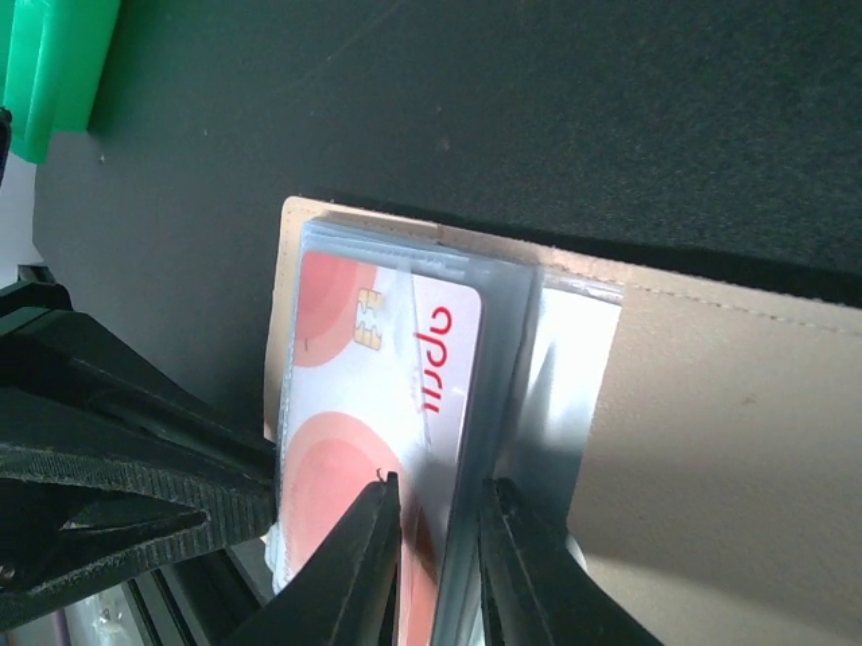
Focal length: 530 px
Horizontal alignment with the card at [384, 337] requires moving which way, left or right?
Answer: left
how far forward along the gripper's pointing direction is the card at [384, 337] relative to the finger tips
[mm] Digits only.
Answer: 17
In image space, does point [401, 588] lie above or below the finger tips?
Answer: below
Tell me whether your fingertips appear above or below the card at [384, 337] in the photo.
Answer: below
